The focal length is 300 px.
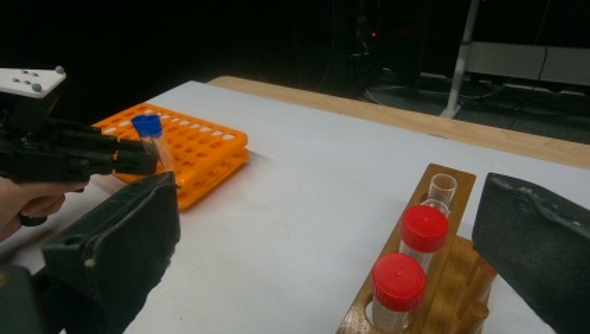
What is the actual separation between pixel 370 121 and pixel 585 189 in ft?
0.868

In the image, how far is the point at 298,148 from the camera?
17.30 inches

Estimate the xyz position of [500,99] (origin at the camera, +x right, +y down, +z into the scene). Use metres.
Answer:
(1.198, -0.390, 1.748)

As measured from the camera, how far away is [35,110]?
0.883 ft

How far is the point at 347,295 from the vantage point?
0.828 feet

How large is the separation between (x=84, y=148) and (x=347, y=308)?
30.5 cm

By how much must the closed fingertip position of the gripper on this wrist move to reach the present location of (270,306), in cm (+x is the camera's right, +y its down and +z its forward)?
(-2.9, 11.0, 13.8)

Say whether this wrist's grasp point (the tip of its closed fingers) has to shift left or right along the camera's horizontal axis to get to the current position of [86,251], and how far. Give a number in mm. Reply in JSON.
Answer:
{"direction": "left", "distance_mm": 47}

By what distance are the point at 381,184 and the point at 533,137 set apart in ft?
0.870

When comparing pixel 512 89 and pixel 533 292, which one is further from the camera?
pixel 512 89

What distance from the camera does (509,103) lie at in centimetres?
170.1

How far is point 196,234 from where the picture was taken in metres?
0.324

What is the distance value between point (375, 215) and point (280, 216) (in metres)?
0.102

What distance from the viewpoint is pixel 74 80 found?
938 mm

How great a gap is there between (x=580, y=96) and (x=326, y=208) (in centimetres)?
209.5

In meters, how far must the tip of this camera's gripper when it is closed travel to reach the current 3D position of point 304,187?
0.257

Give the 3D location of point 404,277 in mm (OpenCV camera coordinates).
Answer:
(43, 43, 118)

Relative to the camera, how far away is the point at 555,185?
1.076 feet

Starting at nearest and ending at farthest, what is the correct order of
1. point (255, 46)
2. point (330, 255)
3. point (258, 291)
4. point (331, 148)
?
point (258, 291)
point (330, 255)
point (331, 148)
point (255, 46)

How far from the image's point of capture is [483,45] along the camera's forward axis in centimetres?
144.1

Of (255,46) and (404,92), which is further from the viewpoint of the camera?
(404,92)

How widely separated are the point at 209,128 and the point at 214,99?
207mm

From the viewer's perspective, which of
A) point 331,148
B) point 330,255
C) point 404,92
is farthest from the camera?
point 404,92

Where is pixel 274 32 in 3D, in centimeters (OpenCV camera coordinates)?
(-10.6, -72.7, 163.9)

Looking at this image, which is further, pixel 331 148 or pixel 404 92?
pixel 404 92

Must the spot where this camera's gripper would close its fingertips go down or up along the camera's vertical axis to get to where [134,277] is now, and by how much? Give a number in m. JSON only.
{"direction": "down", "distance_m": 0.018}

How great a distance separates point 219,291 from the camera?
26.7 cm
